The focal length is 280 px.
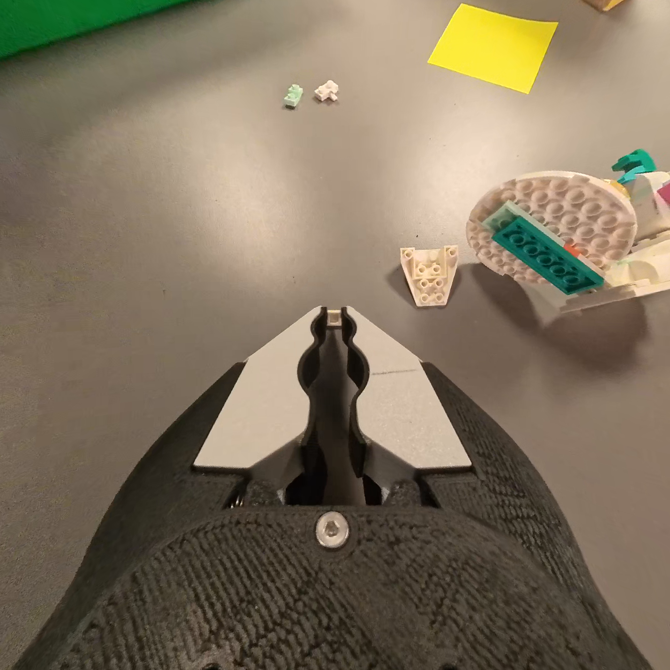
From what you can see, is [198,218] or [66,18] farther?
[66,18]

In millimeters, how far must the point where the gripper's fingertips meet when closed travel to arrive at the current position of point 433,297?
55

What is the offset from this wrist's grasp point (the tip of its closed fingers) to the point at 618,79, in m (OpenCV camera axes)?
(0.207, -0.173, 0.052)

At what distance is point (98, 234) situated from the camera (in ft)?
0.561

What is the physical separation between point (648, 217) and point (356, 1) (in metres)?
0.274

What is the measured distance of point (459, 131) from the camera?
19.2 cm

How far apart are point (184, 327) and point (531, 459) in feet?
0.616

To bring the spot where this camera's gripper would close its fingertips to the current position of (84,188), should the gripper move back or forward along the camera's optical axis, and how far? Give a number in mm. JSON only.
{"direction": "forward", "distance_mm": 27}

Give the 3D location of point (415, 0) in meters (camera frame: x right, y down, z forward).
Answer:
(0.066, -0.277, 0.233)

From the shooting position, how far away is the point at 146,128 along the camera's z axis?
0.195 metres

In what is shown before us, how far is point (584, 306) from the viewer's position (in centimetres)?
13.6

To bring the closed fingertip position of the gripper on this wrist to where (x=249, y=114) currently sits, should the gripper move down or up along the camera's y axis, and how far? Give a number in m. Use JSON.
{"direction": "up", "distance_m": 0.141}

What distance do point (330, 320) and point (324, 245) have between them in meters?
0.049

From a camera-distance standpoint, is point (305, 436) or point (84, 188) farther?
point (84, 188)

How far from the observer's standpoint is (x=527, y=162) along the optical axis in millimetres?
184

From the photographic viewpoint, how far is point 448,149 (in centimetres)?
18.8

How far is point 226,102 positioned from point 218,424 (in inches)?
9.20

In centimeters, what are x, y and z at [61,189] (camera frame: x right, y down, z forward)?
(-17.5, -9.3, 18.0)

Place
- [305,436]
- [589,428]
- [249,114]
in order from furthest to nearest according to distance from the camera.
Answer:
[249,114]
[589,428]
[305,436]

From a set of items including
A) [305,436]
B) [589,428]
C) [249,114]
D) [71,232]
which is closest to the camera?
[305,436]

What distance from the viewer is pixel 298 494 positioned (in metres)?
0.130

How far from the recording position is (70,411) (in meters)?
0.141

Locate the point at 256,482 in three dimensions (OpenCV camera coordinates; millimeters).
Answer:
(-17, 32, 61)

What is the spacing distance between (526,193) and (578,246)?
34mm

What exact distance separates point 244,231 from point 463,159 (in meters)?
0.151

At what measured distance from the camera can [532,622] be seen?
0.132 feet

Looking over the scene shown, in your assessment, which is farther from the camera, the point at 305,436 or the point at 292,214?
the point at 292,214
